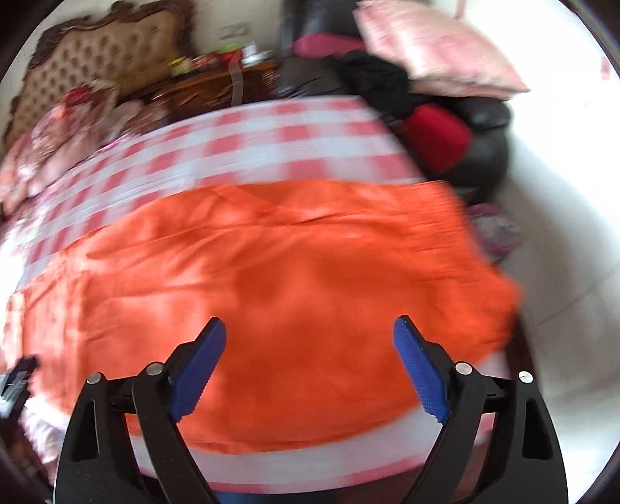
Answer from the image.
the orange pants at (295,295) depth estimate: 173 millimeters
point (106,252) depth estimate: 195 millimeters
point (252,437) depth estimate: 114 millimeters
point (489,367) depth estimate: 140 millimeters
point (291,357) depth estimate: 147 millimeters
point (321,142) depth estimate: 299 millimeters
